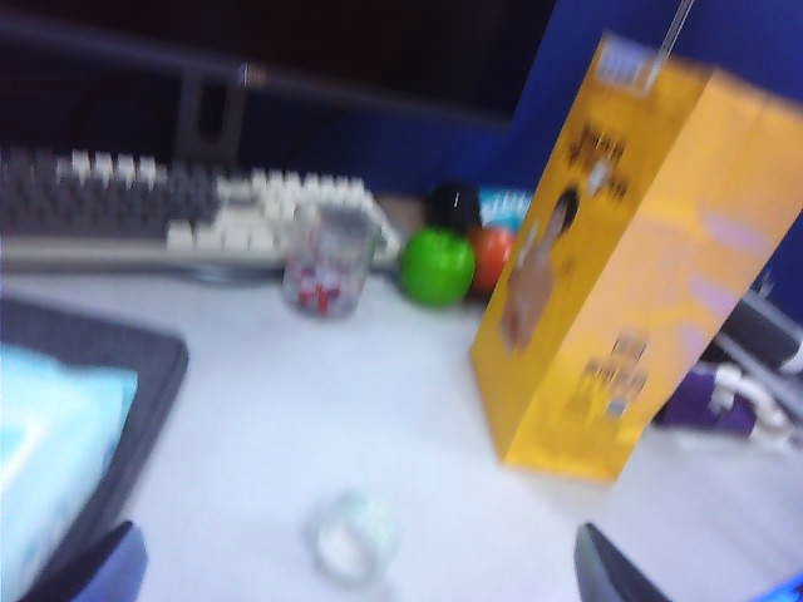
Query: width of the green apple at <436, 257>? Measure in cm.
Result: 7.8 centimeters
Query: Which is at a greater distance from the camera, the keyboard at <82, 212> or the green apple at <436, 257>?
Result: the green apple
